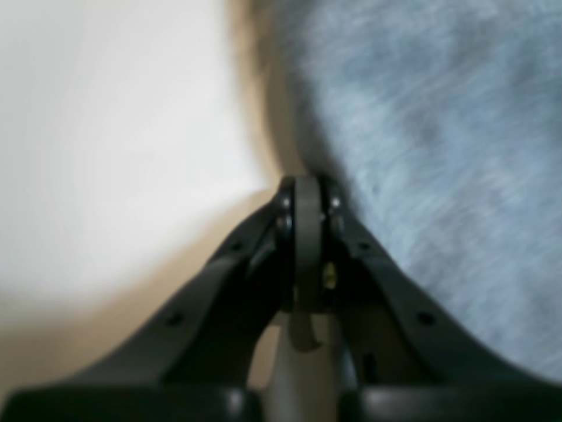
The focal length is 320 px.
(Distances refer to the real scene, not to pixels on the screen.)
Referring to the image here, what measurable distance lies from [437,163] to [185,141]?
102 millimetres

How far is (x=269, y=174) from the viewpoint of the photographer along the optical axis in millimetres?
124

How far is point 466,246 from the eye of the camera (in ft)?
0.41

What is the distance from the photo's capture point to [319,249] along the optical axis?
97 mm

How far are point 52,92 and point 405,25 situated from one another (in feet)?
0.46

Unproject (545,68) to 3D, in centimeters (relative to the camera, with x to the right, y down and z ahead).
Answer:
(12.1, -6.5, 13.5)

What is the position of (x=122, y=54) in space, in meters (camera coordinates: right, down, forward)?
(-0.061, -0.060, 0.128)

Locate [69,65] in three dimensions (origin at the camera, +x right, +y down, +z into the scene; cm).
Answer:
(-7.9, -5.4, 12.5)

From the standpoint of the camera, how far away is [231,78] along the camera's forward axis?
128mm

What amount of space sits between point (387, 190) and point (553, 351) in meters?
0.10

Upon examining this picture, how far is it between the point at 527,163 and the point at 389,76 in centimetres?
7.5

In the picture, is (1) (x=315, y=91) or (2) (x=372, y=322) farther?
(1) (x=315, y=91)

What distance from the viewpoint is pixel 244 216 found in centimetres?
12.2

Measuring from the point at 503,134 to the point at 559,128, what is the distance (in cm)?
2.9

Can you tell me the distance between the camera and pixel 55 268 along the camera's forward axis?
11.7 centimetres

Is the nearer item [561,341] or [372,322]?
[372,322]

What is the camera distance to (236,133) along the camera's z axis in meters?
0.13

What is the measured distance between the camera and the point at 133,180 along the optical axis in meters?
0.12

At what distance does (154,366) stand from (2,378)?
0.10 meters

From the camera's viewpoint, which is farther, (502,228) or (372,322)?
(502,228)

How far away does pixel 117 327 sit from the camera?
0.12 metres
